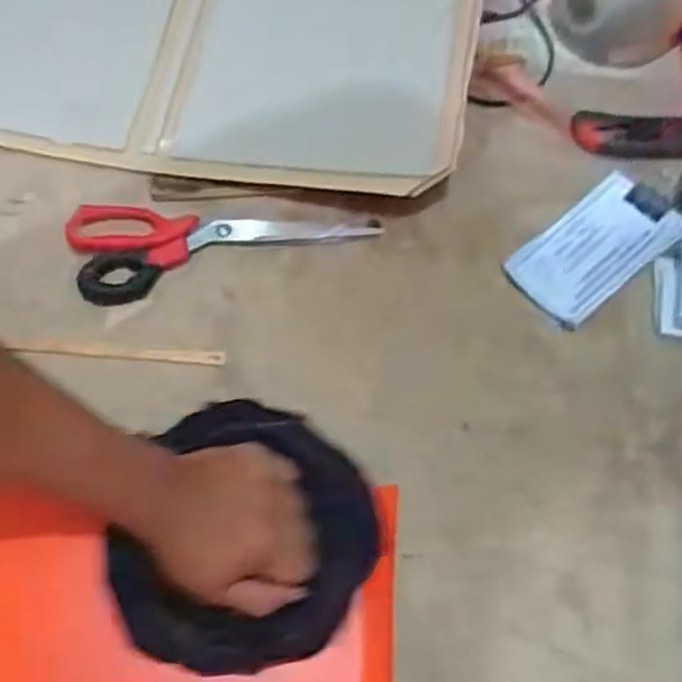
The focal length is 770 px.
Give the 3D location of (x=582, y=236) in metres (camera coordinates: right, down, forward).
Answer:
(0.180, -0.078, 0.609)

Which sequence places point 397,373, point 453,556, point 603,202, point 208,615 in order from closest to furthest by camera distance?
point 208,615 → point 453,556 → point 397,373 → point 603,202

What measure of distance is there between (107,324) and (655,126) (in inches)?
17.92

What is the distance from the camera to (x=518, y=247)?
23.60 inches

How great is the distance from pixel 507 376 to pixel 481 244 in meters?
0.106

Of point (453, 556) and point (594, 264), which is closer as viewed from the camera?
point (453, 556)

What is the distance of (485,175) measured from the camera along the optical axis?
0.622 meters

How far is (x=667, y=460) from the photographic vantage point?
54.4cm

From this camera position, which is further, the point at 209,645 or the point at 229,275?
the point at 229,275

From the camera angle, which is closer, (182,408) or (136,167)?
(182,408)

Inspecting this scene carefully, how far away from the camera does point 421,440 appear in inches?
21.34

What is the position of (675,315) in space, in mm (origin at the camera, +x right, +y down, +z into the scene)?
(235, -17, 577)

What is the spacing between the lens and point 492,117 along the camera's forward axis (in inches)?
25.68

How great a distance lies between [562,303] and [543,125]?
16.2 cm

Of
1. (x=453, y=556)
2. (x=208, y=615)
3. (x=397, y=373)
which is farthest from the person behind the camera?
(x=397, y=373)

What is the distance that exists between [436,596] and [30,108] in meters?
0.656

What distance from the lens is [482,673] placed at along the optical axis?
484 millimetres

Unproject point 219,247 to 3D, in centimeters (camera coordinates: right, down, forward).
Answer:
(-9.4, -7.1, 58.4)

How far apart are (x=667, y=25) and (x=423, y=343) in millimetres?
335

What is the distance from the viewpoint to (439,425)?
54.7cm

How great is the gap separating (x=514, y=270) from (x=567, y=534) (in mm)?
194

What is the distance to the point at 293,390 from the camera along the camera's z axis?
1.813 feet

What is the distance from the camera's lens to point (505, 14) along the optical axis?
709 millimetres
